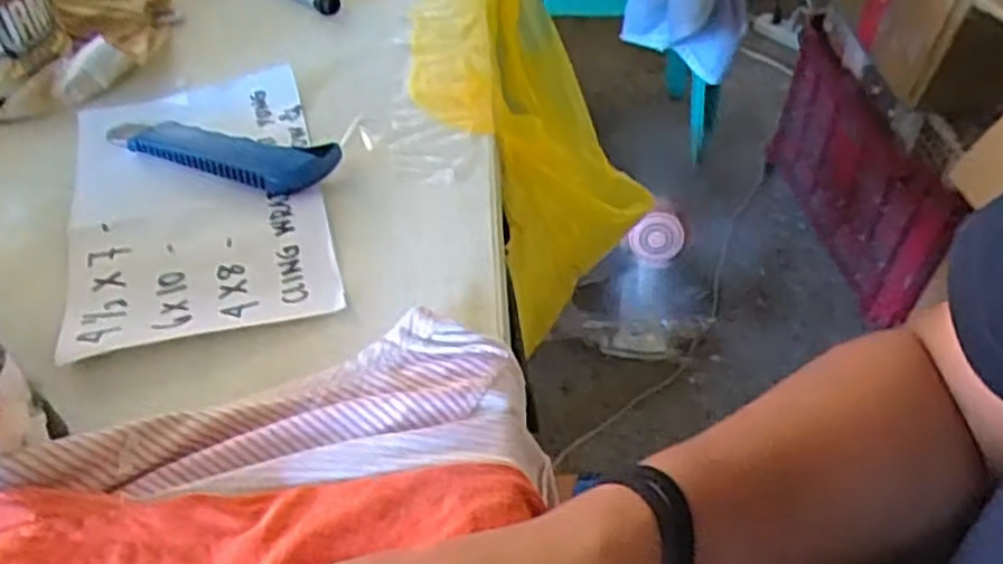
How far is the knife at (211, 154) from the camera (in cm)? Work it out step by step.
Opposite edges: (107, 134), (339, 163)
True span parallel to the image plane ≈ 13.4 cm
Span in the image = √((339 − 107)² + (163 − 134)²) = 234 px
Focal length ≈ 820 px
Depth = focal length × true span ÷ span in the image = 820 × 13.4 ÷ 234 = 47.0 cm
